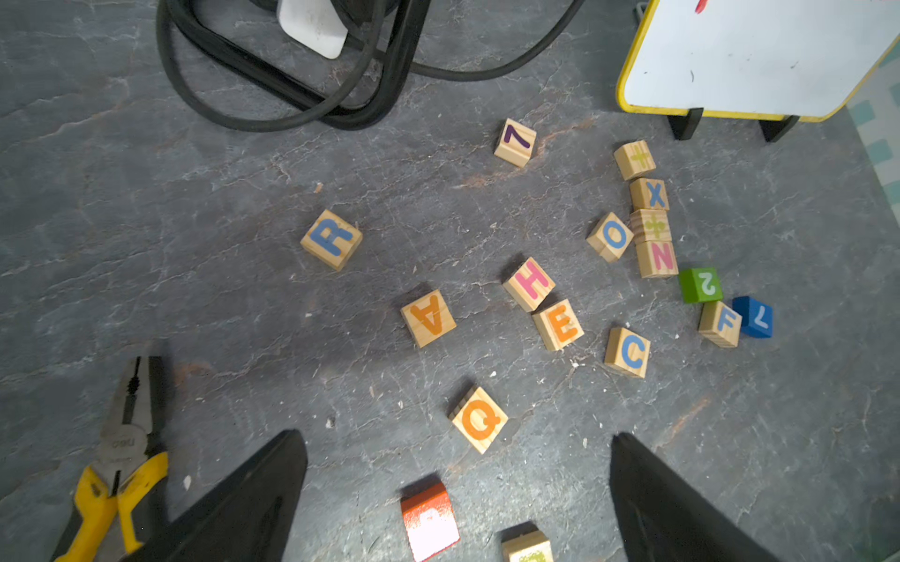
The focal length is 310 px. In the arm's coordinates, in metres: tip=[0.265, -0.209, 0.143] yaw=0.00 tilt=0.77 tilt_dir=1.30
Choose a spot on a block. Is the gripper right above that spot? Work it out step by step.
Block: pixel (333, 239)
Spot straight below the gripper: (404, 402)
Offset right in the picture ≈ -0.055 m
Offset up in the picture ≈ 0.102 m
Picture right, in the arm's axes = (cos(yaw), sin(yaw)) = (cos(0.00), sin(0.00)) = (1.000, 0.000)
Picture up, in the arm's axes = (-sin(yaw), cos(yaw)) = (0.000, 1.000)
Move = offset right × picture right + offset up × picture up = -0.055 × (1.000, 0.000) + 0.102 × (0.000, 1.000) = (-0.055, 0.102) m
New position = tip + move = (0.265, -0.209) + (-0.055, 0.102) = (0.210, -0.107) m
Length of the move = √((-0.055)² + 0.102²) = 0.116 m
Lined up (within 0.02 m)? 0.116 ≥ 0.02, so no
